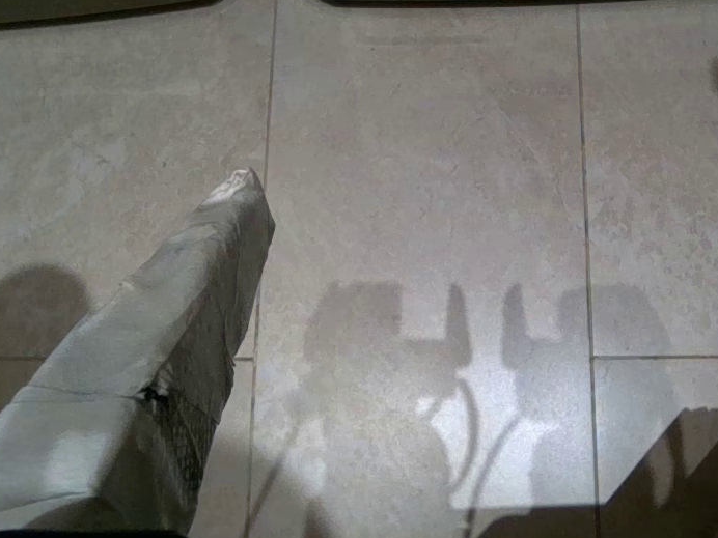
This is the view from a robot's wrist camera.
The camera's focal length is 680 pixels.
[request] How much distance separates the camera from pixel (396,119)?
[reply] The depth is 70.2 centimeters.
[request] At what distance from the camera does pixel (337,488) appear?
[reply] Somewhere near 64.8 centimeters.
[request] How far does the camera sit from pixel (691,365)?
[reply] Looks like 61.3 centimeters.
